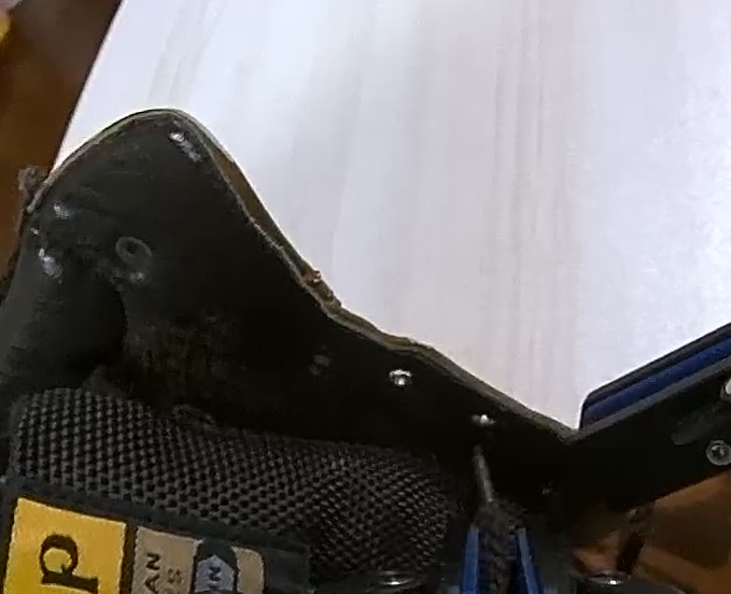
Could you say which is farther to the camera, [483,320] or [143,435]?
[483,320]

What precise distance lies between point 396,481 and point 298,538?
25 mm

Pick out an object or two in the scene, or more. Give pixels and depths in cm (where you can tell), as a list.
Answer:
- white table (487, 90): 33.9 cm
- black mesh tongue (228, 467)

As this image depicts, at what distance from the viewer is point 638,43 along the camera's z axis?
1.073 ft

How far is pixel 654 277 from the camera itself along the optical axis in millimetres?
275

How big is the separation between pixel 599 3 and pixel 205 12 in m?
0.216

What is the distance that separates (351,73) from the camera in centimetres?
37.0

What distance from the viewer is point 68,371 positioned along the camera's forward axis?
0.145 meters

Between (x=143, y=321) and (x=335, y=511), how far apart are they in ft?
0.161

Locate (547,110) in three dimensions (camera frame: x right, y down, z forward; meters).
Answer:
(0.073, -0.078, 0.325)

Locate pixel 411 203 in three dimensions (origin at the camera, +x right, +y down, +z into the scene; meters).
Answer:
(0.018, -0.037, 0.324)

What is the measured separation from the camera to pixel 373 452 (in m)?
0.157

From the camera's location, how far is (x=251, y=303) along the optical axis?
0.143 metres

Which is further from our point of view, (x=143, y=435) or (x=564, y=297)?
(x=564, y=297)

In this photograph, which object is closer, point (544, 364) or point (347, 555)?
point (347, 555)

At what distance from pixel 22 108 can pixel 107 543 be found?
5.802 ft

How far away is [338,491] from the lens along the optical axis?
14.7 centimetres

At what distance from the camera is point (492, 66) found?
0.345 metres
